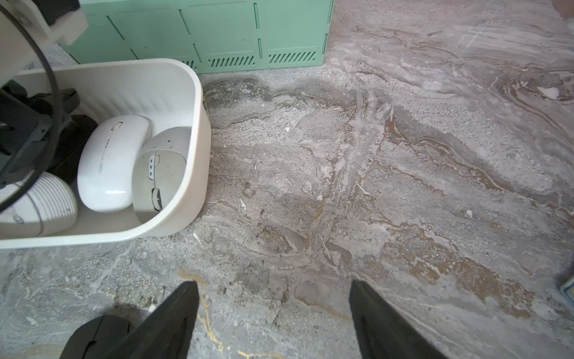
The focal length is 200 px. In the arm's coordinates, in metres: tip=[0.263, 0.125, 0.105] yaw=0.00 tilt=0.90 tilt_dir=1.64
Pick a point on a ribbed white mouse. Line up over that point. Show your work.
Ribbed white mouse: at (46, 202)
Where the gripper would land: (290, 284)
Offset right in the picture ≈ -0.219 m
Offset up in the picture ≈ 0.061 m
Picture right, in the arm's axes = (cos(yaw), sin(yaw)) = (cos(0.00), sin(0.00)) = (1.000, 0.000)
Picture up, in the arm's axes = (-sin(yaw), cos(yaw)) = (0.000, 1.000)
Move = offset right × picture right + offset up × picture up = -0.219 × (1.000, 0.000) + 0.061 × (0.000, 1.000) = (-0.219, 0.061) m
Target = tip + move = (0.263, 0.125) + (-0.219, 0.061) = (0.044, 0.186) m
Length of the move = √((-0.219)² + 0.061²) = 0.227 m
Lined up already (within 0.02 m)? 0.227 ≥ 0.02, so no
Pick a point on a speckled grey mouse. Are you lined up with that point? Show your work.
Speckled grey mouse: at (161, 173)
Where the gripper would land: (290, 284)
Offset right in the picture ≈ -0.116 m
Offset up in the picture ≈ 0.086 m
Picture right, in the arm's axes = (cos(yaw), sin(yaw)) = (cos(0.00), sin(0.00)) = (1.000, 0.000)
Picture up, in the arm's axes = (-sin(yaw), cos(yaw)) = (0.000, 1.000)
Move = offset right × picture right + offset up × picture up = -0.116 × (1.000, 0.000) + 0.086 × (0.000, 1.000) = (-0.116, 0.086) m
Target = tip + move = (0.263, 0.125) + (-0.116, 0.086) = (0.147, 0.211) m
Length of the move = √((-0.116)² + 0.086²) = 0.144 m
Lined up (within 0.02 m)? 0.144 ≥ 0.02, so no
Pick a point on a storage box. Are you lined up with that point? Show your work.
Storage box: at (199, 124)
Where the gripper would land: (290, 284)
Offset right in the picture ≈ -0.075 m
Offset up in the picture ≈ 0.117 m
Picture right, in the arm's axes = (cos(yaw), sin(yaw)) = (cos(0.00), sin(0.00)) = (1.000, 0.000)
Picture up, in the arm's axes = (-sin(yaw), cos(yaw)) = (0.000, 1.000)
Move = offset right × picture right + offset up × picture up = -0.075 × (1.000, 0.000) + 0.117 × (0.000, 1.000) = (-0.075, 0.117) m
Target = tip + move = (0.263, 0.125) + (-0.075, 0.117) = (0.188, 0.242) m
Length of the move = √((-0.075)² + 0.117²) = 0.139 m
Lined up (within 0.02 m)? 0.139 ≥ 0.02, so no
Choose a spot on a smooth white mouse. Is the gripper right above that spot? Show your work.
Smooth white mouse: at (113, 161)
Where the gripper would land: (290, 284)
Offset right in the picture ≈ -0.176 m
Offset up in the picture ≈ 0.103 m
Picture right, in the arm's axes = (cos(yaw), sin(yaw)) = (cos(0.00), sin(0.00)) = (1.000, 0.000)
Picture up, in the arm's axes = (-sin(yaw), cos(yaw)) = (0.000, 1.000)
Move = offset right × picture right + offset up × picture up = -0.176 × (1.000, 0.000) + 0.103 × (0.000, 1.000) = (-0.176, 0.103) m
Target = tip + move = (0.263, 0.125) + (-0.176, 0.103) = (0.087, 0.228) m
Length of the move = √((-0.176)² + 0.103²) = 0.204 m
Lined up (within 0.02 m)? 0.204 ≥ 0.02, so no
